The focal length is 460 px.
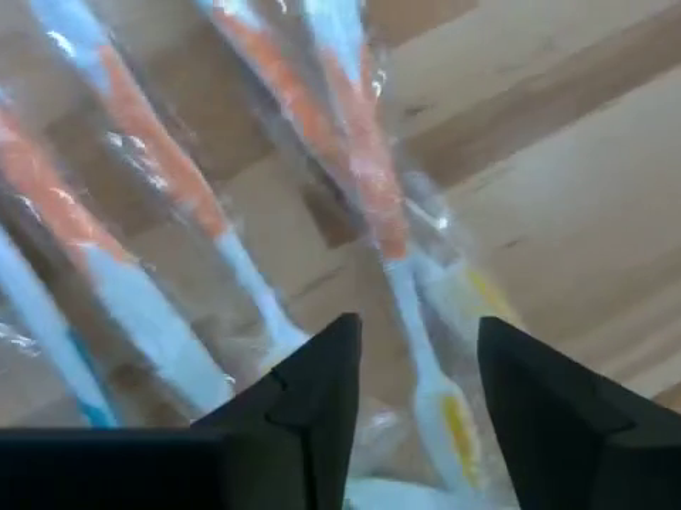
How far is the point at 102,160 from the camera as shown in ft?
0.434

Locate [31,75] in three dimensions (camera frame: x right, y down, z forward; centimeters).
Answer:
(-8.4, -4.9, 13.1)

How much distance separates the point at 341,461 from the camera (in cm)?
8.2

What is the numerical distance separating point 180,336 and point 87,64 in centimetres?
7.9

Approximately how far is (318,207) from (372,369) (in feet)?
0.165

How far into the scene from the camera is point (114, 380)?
0.136 m

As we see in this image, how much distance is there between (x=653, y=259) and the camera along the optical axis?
13.3 cm

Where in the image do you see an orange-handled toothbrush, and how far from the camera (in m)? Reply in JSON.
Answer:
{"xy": [371, 169], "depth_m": 0.133}

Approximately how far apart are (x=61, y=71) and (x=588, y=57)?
0.490ft

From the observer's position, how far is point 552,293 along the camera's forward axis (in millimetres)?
134

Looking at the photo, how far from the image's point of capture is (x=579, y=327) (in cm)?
13.4

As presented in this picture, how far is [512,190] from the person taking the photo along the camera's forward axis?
0.436ft

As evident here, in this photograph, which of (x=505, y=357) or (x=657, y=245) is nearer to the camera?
(x=505, y=357)

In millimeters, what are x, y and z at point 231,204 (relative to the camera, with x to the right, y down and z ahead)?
(-31, -14, 134)

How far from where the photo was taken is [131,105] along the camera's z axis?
0.131 m

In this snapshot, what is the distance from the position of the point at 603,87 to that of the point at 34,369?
0.607 ft

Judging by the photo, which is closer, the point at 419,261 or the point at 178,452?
the point at 178,452
